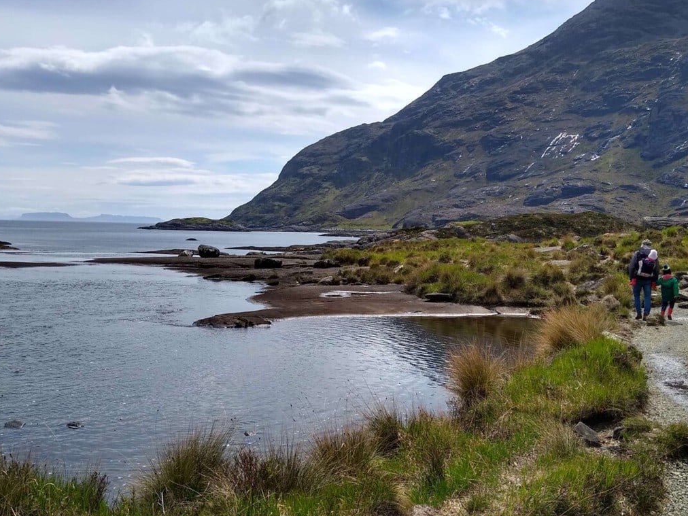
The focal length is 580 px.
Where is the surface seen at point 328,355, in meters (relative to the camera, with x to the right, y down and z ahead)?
(-0.44, 3.06, 18.14)

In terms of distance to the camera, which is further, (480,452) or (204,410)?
(204,410)

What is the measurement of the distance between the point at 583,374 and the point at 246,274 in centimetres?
3842

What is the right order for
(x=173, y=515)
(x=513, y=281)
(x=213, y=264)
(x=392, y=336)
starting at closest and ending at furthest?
(x=173, y=515) → (x=392, y=336) → (x=513, y=281) → (x=213, y=264)

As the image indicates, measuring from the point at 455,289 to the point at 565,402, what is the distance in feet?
73.8

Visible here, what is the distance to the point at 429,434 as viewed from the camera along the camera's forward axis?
8717 millimetres

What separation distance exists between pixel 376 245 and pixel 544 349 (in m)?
54.4

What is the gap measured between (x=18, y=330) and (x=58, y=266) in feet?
129

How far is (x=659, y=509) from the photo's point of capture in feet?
21.2

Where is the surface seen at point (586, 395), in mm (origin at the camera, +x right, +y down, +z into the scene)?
(4305, 2442, 9932)

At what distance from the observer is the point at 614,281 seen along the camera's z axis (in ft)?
82.4

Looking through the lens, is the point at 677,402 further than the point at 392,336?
No

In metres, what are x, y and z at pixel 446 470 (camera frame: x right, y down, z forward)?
(1.36, 2.79, 7.51)

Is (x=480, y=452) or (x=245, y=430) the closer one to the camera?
(x=480, y=452)

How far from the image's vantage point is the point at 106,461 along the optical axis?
9.67m

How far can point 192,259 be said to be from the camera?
2740 inches

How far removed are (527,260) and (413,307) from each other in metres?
12.7

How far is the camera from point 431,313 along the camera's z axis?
2747 centimetres

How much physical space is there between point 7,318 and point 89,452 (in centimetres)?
1796

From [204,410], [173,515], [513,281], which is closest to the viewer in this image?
[173,515]

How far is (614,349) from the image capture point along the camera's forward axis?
1224cm

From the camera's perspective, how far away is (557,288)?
2924 centimetres

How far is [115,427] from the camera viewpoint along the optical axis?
1139cm
